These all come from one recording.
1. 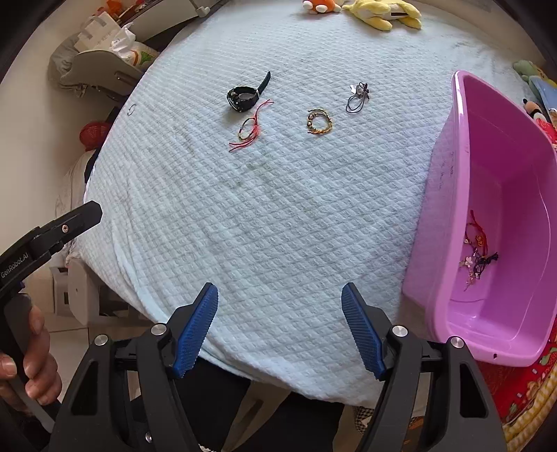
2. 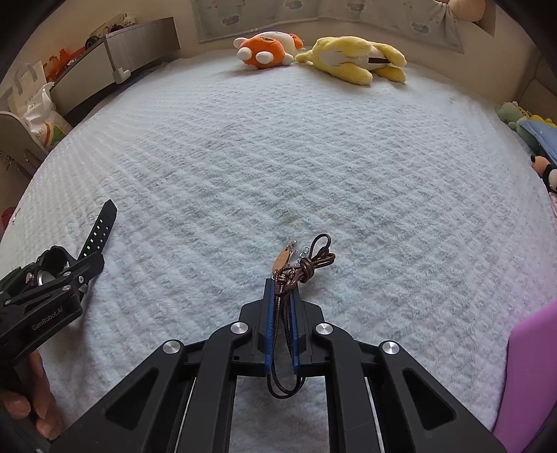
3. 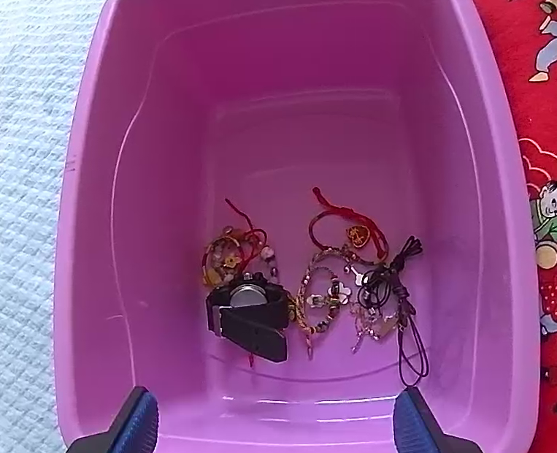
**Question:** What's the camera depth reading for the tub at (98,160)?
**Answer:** ~272mm

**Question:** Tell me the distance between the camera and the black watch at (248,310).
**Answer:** ~337mm

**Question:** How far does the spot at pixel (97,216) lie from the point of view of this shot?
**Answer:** ~267mm

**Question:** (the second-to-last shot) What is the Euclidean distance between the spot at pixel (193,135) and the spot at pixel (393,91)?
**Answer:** ~395mm

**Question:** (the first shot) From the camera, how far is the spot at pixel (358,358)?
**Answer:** ~300mm

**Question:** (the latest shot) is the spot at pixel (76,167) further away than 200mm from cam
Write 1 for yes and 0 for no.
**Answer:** 1

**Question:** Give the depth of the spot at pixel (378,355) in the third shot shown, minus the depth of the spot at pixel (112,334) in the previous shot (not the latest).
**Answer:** 254mm

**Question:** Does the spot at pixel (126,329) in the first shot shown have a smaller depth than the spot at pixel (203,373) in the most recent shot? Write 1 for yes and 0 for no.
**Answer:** 0

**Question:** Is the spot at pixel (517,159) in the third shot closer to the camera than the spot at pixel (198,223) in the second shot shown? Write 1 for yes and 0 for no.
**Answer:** 0

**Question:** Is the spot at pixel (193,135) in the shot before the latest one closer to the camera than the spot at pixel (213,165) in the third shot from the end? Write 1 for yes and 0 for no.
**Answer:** 1

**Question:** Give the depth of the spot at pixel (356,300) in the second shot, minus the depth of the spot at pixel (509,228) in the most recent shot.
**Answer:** -74mm

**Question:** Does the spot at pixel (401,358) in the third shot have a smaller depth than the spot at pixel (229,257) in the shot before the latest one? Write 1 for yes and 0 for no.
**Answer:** 0

